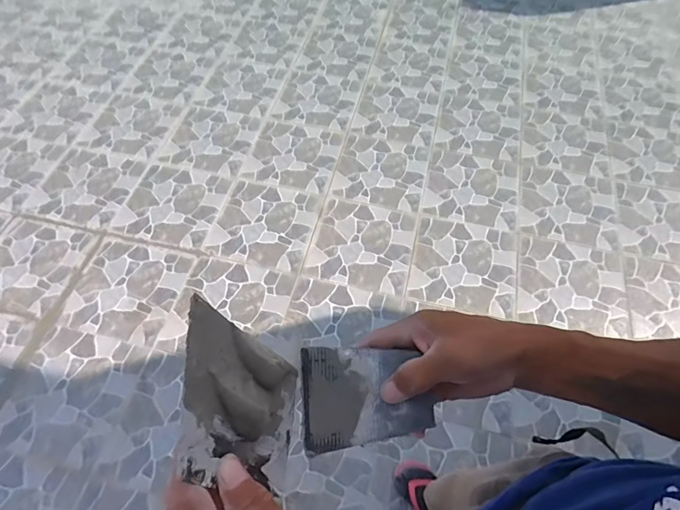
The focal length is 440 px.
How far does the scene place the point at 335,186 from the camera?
6.040 ft

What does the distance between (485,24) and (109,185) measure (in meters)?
2.18

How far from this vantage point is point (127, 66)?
2032mm

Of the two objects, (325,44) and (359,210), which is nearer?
(359,210)

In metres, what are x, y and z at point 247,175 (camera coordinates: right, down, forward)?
(-0.386, -0.329, 1.823)

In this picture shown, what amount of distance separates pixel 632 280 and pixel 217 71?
199.8cm

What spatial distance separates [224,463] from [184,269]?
1.44 metres

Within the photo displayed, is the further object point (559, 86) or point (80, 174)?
point (559, 86)

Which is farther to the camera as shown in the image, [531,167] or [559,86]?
[559,86]

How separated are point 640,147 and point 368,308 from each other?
68.92 inches

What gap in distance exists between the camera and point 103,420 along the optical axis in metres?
1.34

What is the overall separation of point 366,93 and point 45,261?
1511 millimetres

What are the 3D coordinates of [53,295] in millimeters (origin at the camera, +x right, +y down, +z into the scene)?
(-1004, 140, 1534)

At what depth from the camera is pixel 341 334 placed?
151.8 cm

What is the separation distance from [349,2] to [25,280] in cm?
198.6

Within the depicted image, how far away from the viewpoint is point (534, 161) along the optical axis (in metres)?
2.07

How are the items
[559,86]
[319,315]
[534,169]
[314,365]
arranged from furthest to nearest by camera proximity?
1. [559,86]
2. [534,169]
3. [319,315]
4. [314,365]

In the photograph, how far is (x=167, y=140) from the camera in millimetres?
1873

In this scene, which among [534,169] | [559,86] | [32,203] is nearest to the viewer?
[32,203]

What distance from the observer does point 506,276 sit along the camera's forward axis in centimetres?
166.1

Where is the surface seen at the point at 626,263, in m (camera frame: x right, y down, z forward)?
(1.147, 0.033, 1.752)

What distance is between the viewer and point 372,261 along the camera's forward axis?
166.2 cm

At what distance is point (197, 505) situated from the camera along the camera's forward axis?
0.22 meters
